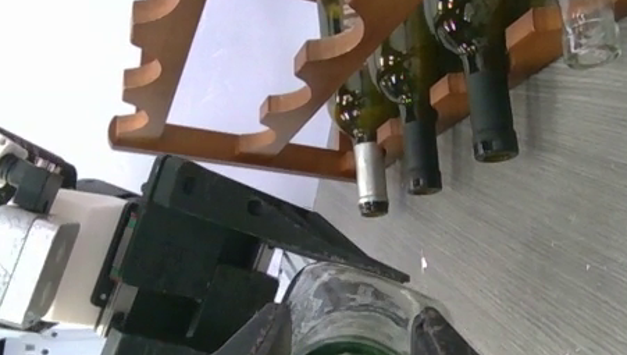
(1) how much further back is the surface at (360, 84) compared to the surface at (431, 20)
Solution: Roughly 0.154 m.
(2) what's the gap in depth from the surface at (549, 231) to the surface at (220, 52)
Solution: Roughly 0.456 m.
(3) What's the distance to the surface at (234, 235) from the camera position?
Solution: Roughly 0.308 m.
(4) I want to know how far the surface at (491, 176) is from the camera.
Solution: Roughly 0.448 m.
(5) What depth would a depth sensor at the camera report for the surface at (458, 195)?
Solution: Roughly 0.489 m.
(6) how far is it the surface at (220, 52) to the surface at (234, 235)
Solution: Roughly 0.567 m.
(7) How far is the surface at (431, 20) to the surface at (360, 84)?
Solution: Roughly 0.160 m.
